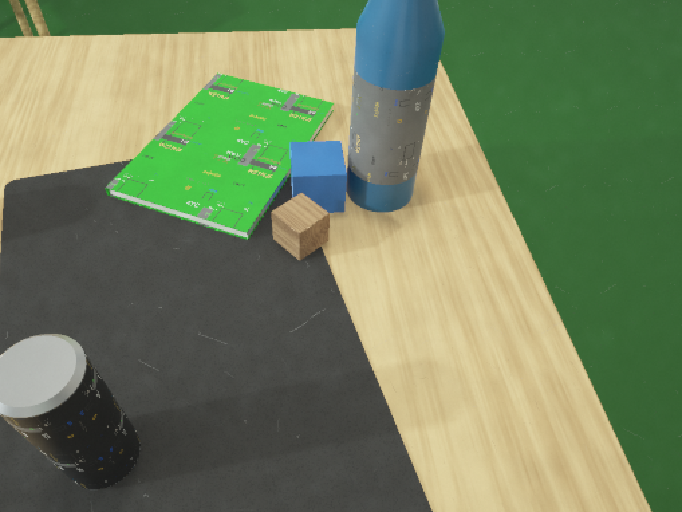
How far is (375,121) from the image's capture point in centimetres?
49.9

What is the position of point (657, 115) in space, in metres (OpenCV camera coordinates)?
(1.063, -0.470, 1.806)

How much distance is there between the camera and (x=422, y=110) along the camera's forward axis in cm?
49.9

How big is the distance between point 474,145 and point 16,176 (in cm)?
53.2

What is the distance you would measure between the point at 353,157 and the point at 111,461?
1.150ft

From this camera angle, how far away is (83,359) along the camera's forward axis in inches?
12.14

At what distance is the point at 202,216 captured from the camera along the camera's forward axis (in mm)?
551

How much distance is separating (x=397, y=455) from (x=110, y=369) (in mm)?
247

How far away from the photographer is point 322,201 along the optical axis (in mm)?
563

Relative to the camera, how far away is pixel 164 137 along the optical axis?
63.0cm

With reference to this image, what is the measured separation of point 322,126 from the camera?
67.4 cm

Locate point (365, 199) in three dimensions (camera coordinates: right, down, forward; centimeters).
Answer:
(2.6, -6.1, 57.6)

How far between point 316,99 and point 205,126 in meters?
0.146

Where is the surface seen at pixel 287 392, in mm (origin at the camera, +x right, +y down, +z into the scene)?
(-44, 113, 441)

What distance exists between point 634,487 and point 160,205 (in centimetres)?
50.0

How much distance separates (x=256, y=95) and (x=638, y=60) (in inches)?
74.65

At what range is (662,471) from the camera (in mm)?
1026

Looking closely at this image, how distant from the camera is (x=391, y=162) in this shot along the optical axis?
1.745ft
